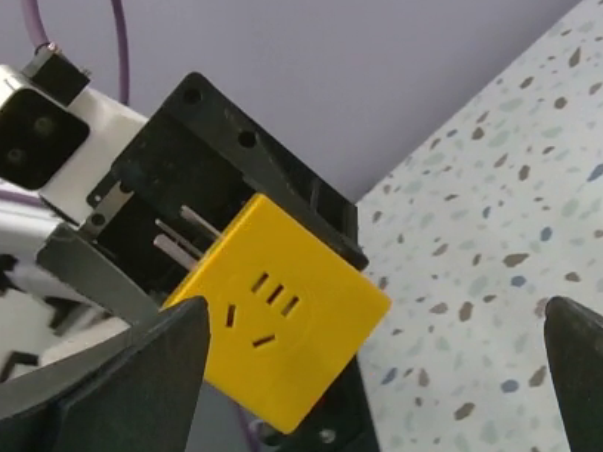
Query: i need the depth for pixel (22, 182)
Give it in millimeters.
Result: 275mm
Query: i need the depth for pixel (550, 226)
Give it in millimeters.
Result: 510mm
Query: i need the depth for pixel (591, 250)
Give it in millimeters.
Result: 460mm
Query: i need the depth for pixel (225, 343)
Give it in millimeters.
Result: 192mm
Query: i need the depth for pixel (206, 278)
Give it in millimeters.
Result: 190mm
